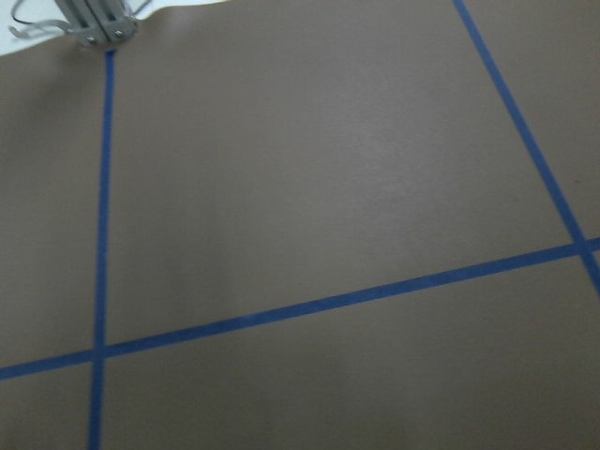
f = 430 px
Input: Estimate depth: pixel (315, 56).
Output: 46.6 centimeters
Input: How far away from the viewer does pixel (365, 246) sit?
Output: 36.5 centimeters
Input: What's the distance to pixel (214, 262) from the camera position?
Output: 37.5 centimeters
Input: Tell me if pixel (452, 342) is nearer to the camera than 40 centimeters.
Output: yes
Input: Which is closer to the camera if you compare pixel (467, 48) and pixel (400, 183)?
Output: pixel (400, 183)
